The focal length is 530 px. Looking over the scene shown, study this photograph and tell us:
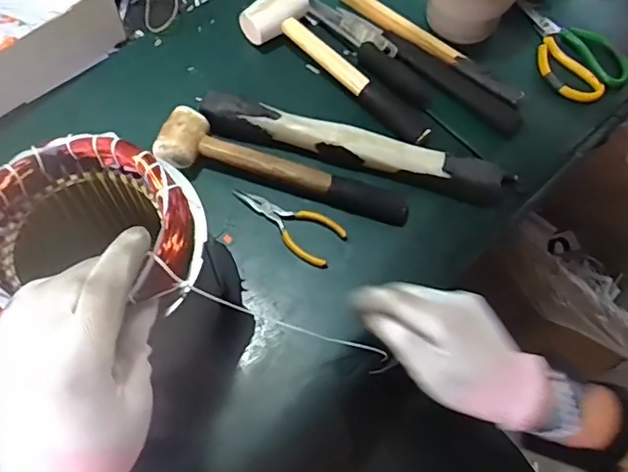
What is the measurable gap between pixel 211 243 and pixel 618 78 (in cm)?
51.8

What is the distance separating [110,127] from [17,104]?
3.98 inches

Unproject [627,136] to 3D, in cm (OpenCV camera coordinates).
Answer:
(60.8, -19.4, 102.4)

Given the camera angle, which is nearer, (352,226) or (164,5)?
(352,226)

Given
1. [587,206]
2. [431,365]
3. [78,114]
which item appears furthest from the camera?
[587,206]

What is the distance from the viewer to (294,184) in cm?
54.4

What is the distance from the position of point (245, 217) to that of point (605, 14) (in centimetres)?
57.9

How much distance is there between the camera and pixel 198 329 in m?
0.45

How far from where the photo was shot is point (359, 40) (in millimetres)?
640

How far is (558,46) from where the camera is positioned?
0.67 m

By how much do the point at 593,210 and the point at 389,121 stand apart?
79.4 centimetres

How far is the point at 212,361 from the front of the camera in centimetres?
46.1

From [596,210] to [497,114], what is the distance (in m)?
0.72

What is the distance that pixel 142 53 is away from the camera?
639 mm

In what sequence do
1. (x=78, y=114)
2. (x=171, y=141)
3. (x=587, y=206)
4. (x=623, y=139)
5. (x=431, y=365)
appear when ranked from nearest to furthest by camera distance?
1. (x=431, y=365)
2. (x=171, y=141)
3. (x=78, y=114)
4. (x=623, y=139)
5. (x=587, y=206)

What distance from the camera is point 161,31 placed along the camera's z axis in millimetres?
651

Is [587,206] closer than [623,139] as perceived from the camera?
No

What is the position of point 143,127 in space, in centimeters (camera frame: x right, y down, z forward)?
(-19.3, -12.3, 59.9)

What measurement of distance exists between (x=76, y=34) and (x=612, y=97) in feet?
2.05

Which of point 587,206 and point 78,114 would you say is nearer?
point 78,114

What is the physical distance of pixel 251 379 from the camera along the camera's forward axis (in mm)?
478

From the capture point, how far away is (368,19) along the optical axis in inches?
26.03

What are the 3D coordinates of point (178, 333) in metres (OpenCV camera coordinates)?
(-0.113, 0.081, 0.443)
